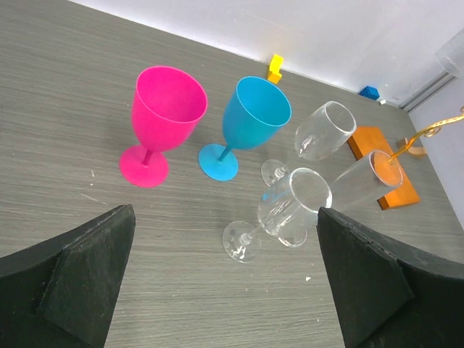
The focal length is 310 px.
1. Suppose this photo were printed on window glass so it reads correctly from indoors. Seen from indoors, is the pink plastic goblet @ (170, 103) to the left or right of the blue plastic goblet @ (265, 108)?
Left
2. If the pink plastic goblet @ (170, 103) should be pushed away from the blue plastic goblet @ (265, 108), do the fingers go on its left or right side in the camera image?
Right
